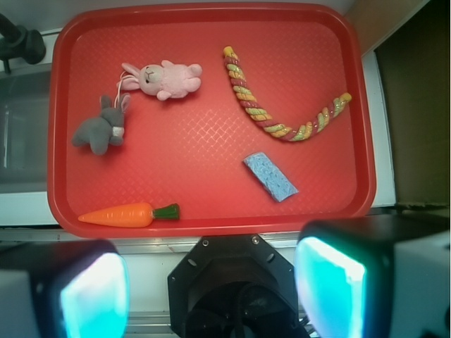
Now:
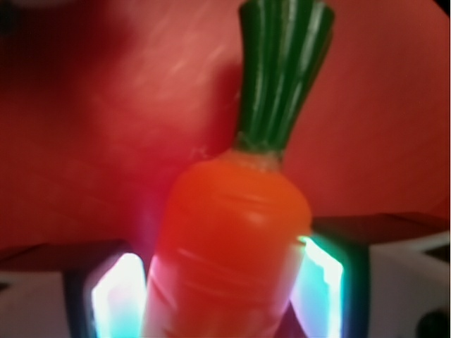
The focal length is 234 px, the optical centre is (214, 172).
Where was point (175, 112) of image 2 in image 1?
[121, 165]
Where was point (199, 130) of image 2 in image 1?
[126, 172]
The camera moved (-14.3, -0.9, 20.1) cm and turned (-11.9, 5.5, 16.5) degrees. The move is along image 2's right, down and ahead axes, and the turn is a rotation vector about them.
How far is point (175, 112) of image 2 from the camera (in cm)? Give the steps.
Match in image 1: (121, 165)
Lens distortion: small
Without the rotation = (121, 165) rotated by (11.9, -5.5, -16.5) degrees = (87, 147)
Disparity in x = 87 − 175 = -88 px
Pixels from centre = 87 − 214 = -127 px
Depth = (focal length × move right − pixels from centre × move ahead) / disparity = (234 × (-14.3) − (-127) × 20.1) / (-88) = (-3346.2 − (-2552.7)) / (-88) = -793.5 / (-88) = 9.0 cm
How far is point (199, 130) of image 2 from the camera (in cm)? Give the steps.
Match in image 1: (126, 172)
Lens distortion: small
Without the rotation = (126, 172) rotated by (11.9, -5.5, -16.5) degrees = (95, 152)
Disparity in x = 95 − 199 = -104 px
Pixels from centre = 95 − 214 = -119 px
Depth = (focal length × move right − pixels from centre × move ahead) / disparity = (234 × (-14.3) − (-119) × 20.1) / (-104) = (-3346.2 − (-2391.9)) / (-104) = -954.3 / (-104) = 9.2 cm
